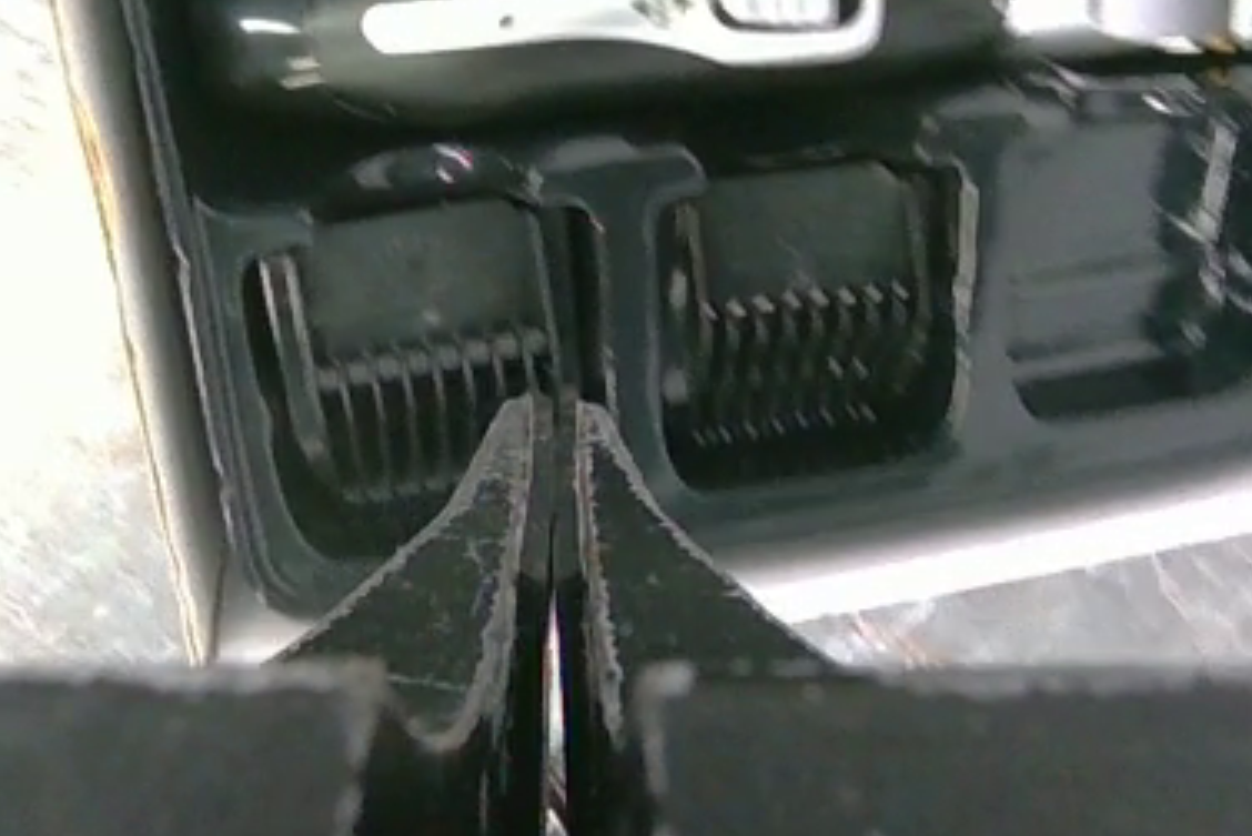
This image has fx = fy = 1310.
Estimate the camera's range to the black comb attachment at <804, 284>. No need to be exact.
about 0.21 m

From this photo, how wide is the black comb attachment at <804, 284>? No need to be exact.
about 0.05 m

